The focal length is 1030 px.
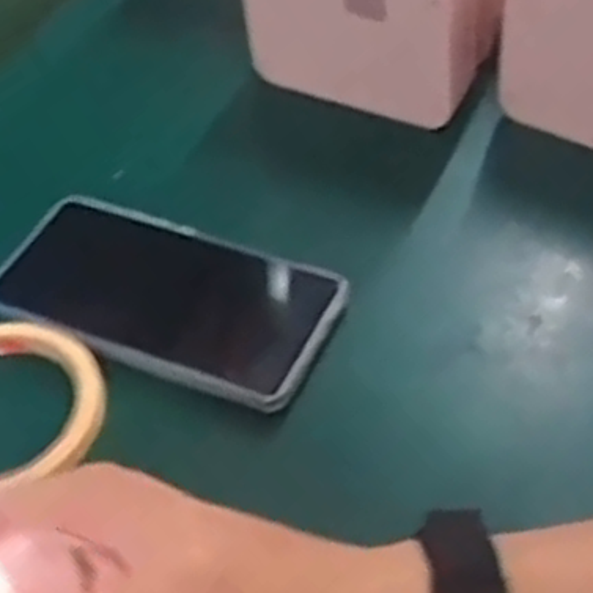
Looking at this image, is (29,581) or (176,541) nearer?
(176,541)

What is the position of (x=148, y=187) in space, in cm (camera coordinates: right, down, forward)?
(-8.0, -6.0, 57.7)

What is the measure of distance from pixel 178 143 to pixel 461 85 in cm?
16.2

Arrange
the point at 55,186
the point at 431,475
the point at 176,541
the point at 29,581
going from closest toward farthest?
the point at 176,541 < the point at 29,581 < the point at 431,475 < the point at 55,186

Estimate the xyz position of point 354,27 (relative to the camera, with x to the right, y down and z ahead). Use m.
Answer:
(0.032, -0.147, 0.558)

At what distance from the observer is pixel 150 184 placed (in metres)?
0.578

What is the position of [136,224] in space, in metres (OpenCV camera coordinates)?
(-0.082, -0.038, 0.545)

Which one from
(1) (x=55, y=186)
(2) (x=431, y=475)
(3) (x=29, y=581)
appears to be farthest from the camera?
(1) (x=55, y=186)

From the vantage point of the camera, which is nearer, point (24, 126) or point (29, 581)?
point (29, 581)

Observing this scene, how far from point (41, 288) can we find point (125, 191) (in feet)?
0.238

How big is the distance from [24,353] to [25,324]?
1.3 centimetres

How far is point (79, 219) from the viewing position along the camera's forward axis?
1.814 ft

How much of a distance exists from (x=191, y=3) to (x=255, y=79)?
82 mm

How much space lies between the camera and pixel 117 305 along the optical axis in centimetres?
54.3

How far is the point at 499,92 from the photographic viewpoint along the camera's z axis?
567mm

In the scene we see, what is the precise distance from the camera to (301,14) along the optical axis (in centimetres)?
57.1

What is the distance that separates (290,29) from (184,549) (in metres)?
0.348

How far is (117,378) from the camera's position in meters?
0.497

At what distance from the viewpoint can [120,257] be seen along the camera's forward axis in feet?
1.791

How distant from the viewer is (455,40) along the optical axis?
21.17 inches

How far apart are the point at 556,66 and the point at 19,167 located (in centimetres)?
30.5

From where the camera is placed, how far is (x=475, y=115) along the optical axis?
22.54 inches

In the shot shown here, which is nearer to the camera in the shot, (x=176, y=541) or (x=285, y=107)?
(x=176, y=541)
